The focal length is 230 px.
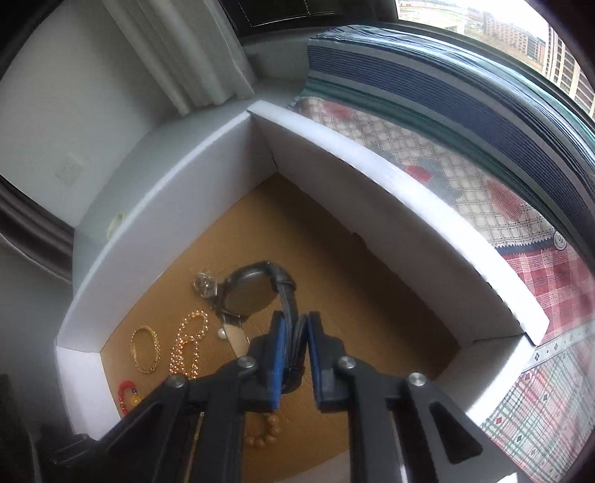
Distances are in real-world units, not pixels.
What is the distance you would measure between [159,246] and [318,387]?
0.25 m

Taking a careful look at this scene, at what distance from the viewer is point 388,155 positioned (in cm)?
23.4

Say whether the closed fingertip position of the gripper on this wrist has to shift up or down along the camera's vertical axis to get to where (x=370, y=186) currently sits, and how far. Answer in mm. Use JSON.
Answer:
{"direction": "up", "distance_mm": 80}

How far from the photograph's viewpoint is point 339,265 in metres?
0.21

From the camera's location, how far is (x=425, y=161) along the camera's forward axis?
216 millimetres

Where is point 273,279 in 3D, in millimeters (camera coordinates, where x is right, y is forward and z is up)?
(-10, 115, -11)

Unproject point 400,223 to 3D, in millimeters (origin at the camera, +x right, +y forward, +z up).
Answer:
(66, 130, 21)

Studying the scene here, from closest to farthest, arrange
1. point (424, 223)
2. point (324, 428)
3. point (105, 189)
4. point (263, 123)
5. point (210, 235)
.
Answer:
point (424, 223) → point (324, 428) → point (263, 123) → point (210, 235) → point (105, 189)

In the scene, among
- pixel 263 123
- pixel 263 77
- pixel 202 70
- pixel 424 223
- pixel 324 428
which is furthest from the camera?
pixel 263 77

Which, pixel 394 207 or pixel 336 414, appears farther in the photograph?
pixel 336 414

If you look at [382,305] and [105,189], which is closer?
[382,305]

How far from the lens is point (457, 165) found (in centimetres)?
20.1

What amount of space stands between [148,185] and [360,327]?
0.49 m

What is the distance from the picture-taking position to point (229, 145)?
21.1 centimetres

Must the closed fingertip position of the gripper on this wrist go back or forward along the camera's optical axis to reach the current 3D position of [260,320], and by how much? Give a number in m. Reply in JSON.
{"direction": "forward", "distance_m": 0.082}

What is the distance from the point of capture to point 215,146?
7.98 inches

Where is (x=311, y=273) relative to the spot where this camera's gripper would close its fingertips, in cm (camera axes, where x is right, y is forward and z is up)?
(1.6, 8.7, 2.1)

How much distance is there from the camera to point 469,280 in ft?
0.32

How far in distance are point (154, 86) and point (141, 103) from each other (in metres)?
0.07

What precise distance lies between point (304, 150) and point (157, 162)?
1.463 feet

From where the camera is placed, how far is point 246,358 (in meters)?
0.08

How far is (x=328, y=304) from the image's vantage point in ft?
0.65

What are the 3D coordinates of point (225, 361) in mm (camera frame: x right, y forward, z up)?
(-68, 205, -105)

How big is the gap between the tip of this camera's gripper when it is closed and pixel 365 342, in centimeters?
8.5

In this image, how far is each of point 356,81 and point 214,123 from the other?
0.31m

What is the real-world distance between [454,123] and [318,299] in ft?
0.93

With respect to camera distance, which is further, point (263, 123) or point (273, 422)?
point (263, 123)
